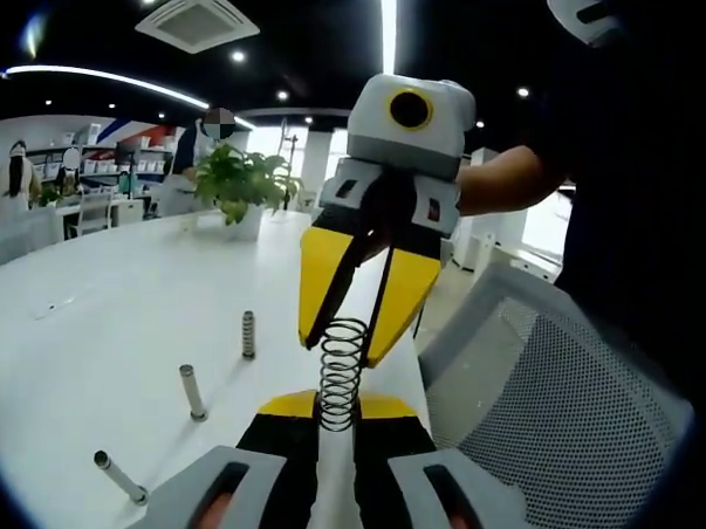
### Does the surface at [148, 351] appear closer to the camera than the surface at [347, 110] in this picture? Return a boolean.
True

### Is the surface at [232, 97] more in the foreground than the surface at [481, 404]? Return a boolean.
False

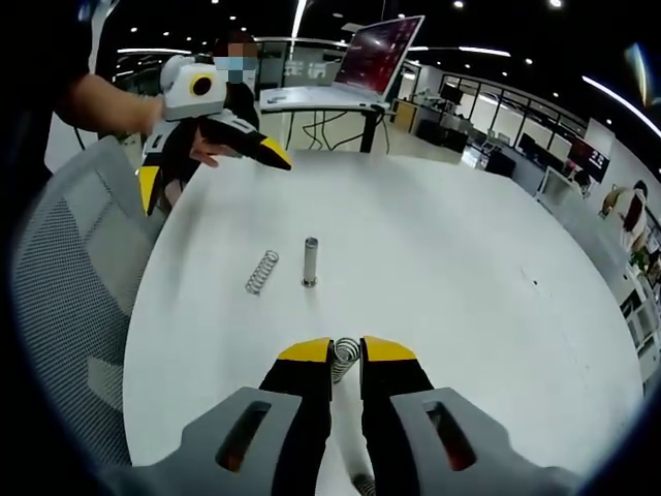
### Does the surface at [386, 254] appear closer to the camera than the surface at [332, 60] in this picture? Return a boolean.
True

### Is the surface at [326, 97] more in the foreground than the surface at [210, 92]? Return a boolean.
False

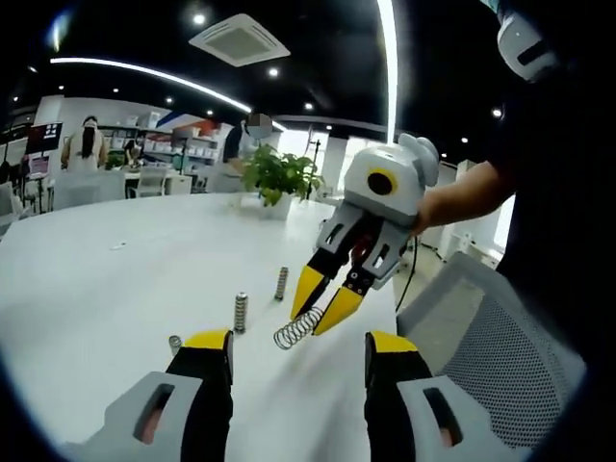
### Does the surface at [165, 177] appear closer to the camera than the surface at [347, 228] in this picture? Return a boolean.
False

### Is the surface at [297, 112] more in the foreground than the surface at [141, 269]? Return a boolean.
False

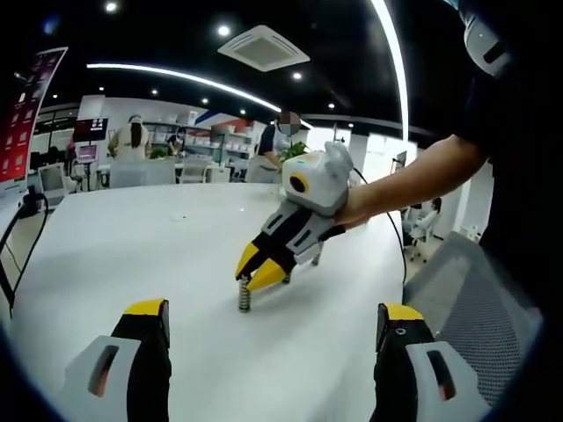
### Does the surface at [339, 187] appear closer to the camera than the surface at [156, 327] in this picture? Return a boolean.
False

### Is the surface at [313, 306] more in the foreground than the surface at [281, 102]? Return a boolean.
True

